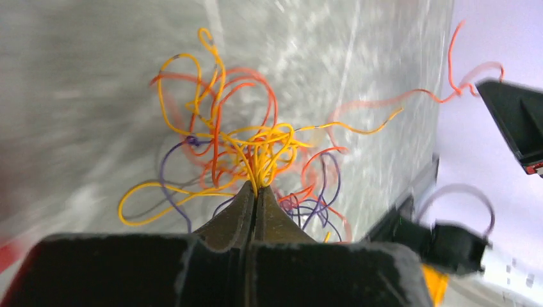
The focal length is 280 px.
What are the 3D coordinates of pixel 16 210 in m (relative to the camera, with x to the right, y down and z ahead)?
(-0.130, 0.028, 0.140)

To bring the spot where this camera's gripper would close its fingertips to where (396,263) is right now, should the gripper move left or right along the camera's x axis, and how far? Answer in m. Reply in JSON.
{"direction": "right", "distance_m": 0.021}

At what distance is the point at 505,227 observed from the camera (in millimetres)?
682

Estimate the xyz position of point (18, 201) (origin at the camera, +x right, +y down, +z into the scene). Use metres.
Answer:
(-0.128, 0.023, 0.139)

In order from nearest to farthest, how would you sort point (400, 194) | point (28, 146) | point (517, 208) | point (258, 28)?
point (28, 146) < point (258, 28) < point (400, 194) < point (517, 208)

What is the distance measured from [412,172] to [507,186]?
10.29 inches

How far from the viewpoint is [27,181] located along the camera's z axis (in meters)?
0.140

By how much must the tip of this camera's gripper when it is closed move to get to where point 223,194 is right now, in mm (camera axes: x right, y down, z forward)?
(-34, 16, 85)

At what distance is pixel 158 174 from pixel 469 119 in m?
0.725

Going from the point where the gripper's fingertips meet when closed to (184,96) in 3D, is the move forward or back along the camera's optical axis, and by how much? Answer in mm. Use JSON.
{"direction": "forward", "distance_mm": 41}

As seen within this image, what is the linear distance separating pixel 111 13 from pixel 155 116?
0.061 metres

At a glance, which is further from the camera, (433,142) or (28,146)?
(433,142)

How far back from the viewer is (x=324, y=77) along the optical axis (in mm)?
300

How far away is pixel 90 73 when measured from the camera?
0.490 feet

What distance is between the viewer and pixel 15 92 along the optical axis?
13.0cm

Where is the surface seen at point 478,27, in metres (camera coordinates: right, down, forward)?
(0.440, -0.271, 0.580)

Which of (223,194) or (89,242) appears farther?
(223,194)

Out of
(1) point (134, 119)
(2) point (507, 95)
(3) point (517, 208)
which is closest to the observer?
(1) point (134, 119)

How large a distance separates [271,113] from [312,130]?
0.225 ft

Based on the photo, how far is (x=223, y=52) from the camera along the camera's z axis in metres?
0.205

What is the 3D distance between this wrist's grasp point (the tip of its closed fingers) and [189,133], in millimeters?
80

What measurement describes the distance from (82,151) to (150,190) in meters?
0.049

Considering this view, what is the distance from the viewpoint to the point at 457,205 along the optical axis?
744 mm

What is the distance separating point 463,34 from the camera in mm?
600

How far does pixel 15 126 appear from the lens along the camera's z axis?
13.3 centimetres

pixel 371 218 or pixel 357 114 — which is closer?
pixel 357 114

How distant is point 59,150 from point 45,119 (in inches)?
0.68
